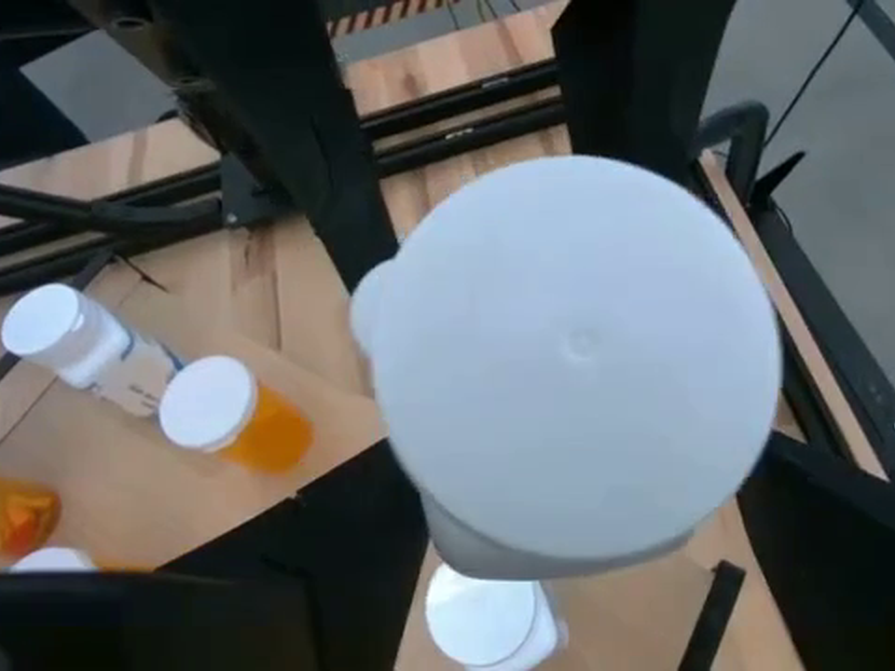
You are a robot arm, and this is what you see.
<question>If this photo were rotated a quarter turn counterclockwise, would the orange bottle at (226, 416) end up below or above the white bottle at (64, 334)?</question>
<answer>above</answer>
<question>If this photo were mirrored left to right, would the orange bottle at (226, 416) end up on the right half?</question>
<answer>yes</answer>
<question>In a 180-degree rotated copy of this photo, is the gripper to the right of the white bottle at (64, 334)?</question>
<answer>no</answer>
